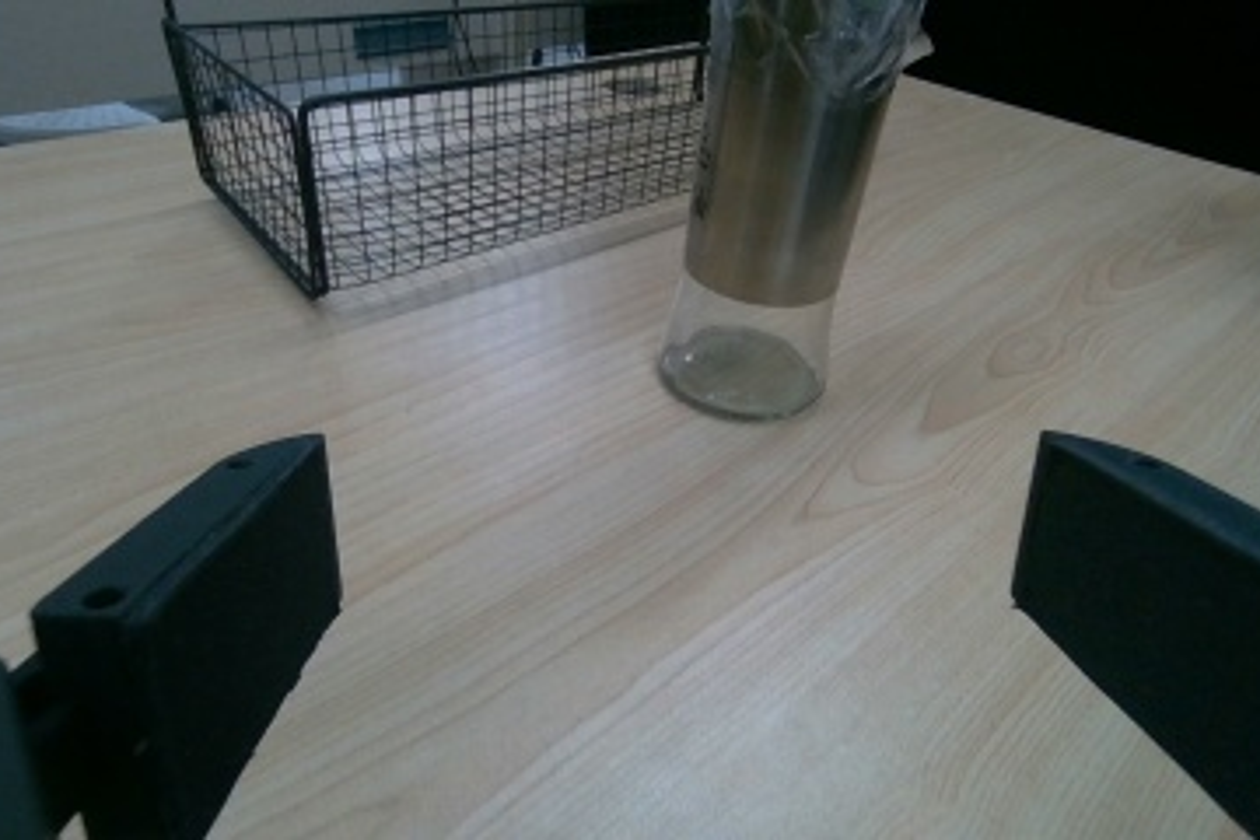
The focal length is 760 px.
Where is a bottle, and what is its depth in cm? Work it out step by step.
Pixel: (768, 211)
Edges: (693, 189), (860, 215)
Apparent size = √((860 - 693)² + (215 - 189)²) = 169 px
Physical size ≈ 5.2 cm
Depth = focal length · physical size / apparent size = 760 · 5.2 / 169 = 23.4 cm
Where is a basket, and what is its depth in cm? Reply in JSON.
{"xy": [428, 148], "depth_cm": 45.8}
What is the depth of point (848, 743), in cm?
18.1
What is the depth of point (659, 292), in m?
0.34
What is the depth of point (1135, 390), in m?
0.31
